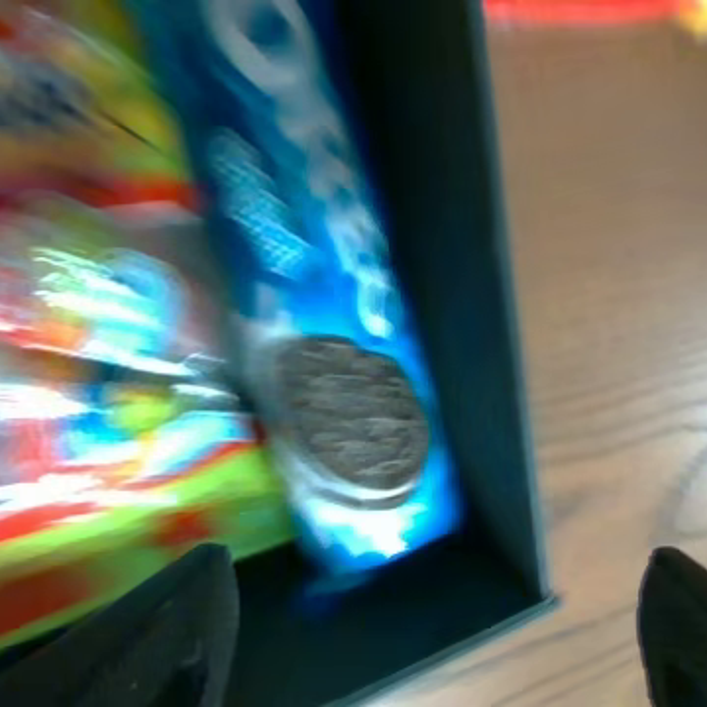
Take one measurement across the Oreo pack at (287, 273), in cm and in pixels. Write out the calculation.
True size ≈ 3.9 cm
Edges: (228, 293), (385, 242)
Apparent size = √((385 - 228)² + (293 - 242)²) = 165 px
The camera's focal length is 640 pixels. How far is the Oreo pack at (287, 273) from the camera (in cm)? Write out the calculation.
Distance from the camera = focal length · true size / apparent size = 640 · 3.9 / 165 = 15.1 cm
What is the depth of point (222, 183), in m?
0.145
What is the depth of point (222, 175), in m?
0.144
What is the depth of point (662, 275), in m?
0.263
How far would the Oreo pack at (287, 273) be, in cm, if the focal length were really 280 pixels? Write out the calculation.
Distance from the camera = focal length · true size / apparent size = 280 · 3.9 / 165 = 6.6 cm
